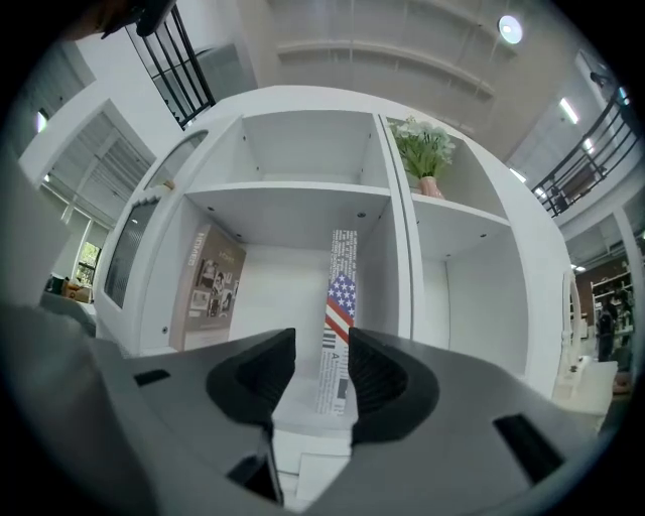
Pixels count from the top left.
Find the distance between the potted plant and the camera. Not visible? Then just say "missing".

Maybe 275 mm.

